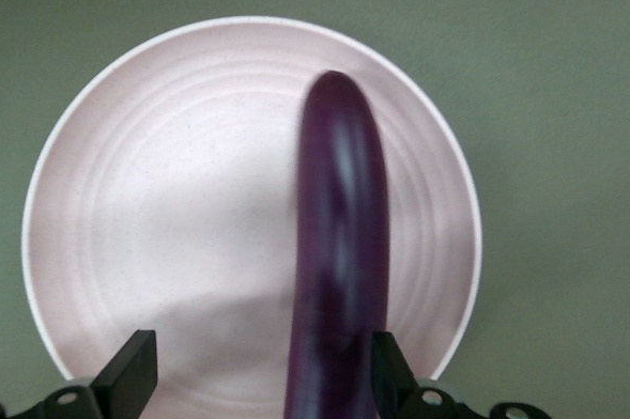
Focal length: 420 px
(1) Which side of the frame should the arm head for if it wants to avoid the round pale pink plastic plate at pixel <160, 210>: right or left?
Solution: right
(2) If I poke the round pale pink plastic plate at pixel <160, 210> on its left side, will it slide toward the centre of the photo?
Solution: yes
